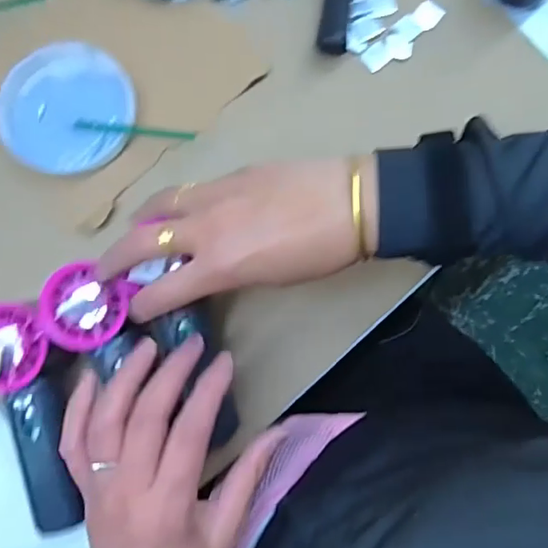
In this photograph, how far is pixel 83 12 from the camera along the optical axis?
43.3 centimetres

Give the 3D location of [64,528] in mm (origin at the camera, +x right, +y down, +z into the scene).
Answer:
(-138, 169, 387)

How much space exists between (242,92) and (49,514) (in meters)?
0.33

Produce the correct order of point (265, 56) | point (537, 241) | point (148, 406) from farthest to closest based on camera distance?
point (265, 56) → point (148, 406) → point (537, 241)

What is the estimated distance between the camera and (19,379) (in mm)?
371

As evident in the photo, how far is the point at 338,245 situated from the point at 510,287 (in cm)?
93.4

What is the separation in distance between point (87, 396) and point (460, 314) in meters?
0.92

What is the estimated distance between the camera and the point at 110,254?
0.34 m

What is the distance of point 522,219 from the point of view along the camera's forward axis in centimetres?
26.0

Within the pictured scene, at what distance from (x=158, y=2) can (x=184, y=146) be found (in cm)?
12.6

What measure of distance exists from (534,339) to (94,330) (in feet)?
3.27

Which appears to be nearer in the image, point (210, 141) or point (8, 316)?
point (8, 316)

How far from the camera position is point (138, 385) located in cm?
32.7

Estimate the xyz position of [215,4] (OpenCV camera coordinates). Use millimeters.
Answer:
(-48, -226, 422)

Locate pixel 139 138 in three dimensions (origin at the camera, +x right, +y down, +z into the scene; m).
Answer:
(-0.106, -0.110, 0.420)

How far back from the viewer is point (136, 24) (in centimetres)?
42.9

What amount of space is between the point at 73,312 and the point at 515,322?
980mm

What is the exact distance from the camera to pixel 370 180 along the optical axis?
27.4 cm

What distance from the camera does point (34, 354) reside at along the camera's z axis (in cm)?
36.7

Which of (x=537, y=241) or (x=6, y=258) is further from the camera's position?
(x=6, y=258)

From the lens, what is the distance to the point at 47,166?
0.42m

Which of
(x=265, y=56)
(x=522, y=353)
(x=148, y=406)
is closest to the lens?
(x=148, y=406)

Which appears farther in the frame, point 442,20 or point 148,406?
point 442,20
